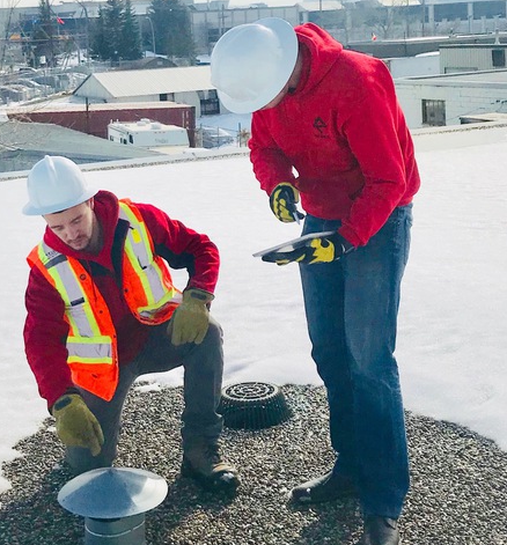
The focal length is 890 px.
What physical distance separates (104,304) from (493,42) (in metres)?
45.8

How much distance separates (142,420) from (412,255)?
3283 millimetres

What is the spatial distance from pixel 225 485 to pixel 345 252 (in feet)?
3.39

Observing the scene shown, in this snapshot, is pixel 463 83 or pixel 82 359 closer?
pixel 82 359

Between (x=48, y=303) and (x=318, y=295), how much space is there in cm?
96

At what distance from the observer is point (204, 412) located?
340 cm

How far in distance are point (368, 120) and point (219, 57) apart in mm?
521

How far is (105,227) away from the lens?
3251 millimetres

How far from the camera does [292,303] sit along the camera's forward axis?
18.5 feet

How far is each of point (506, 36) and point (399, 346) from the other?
4568 cm

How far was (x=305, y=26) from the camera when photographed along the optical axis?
9.49ft

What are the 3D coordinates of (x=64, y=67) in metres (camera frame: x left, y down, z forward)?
(10.53, -11.39, 48.97)

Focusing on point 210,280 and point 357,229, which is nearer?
point 357,229

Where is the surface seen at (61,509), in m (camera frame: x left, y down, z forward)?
(0.69, 0.86, 3.24)

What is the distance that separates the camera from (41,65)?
167ft

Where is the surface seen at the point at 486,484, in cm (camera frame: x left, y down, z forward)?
(-85, 77, 329)

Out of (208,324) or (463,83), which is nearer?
(208,324)

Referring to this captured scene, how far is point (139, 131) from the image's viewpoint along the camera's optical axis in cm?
2726

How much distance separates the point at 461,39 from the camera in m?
48.3

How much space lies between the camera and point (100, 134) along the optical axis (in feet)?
107

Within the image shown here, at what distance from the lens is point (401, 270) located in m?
2.94

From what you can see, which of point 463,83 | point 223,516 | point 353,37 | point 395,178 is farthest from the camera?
point 353,37

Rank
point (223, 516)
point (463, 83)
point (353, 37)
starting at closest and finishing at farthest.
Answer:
point (223, 516) < point (463, 83) < point (353, 37)
